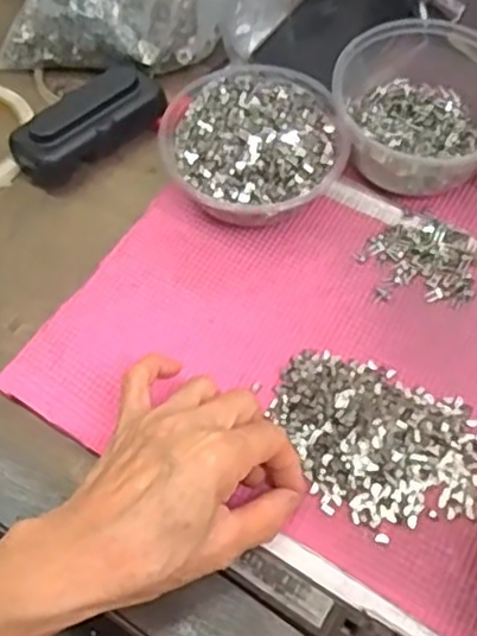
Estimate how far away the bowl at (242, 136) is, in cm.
48.3
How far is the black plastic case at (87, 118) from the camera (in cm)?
51.1
